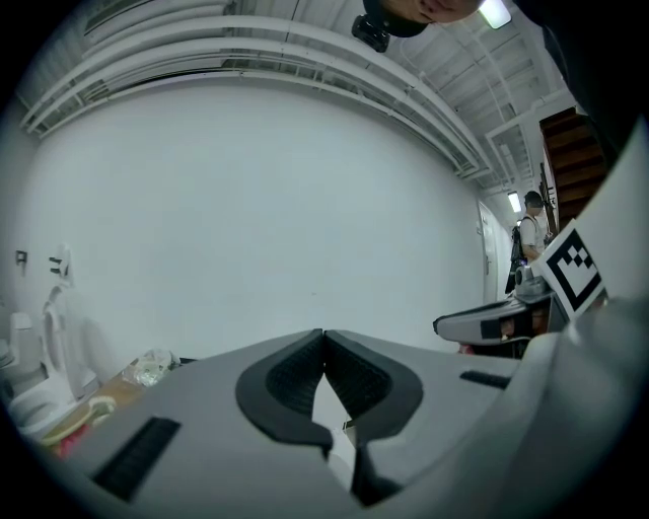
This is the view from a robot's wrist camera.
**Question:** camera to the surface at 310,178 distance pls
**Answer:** ~0.832 m

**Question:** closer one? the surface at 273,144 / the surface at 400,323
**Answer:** the surface at 273,144

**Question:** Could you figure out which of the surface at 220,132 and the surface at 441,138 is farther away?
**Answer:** the surface at 441,138

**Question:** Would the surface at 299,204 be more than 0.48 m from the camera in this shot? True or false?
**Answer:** true

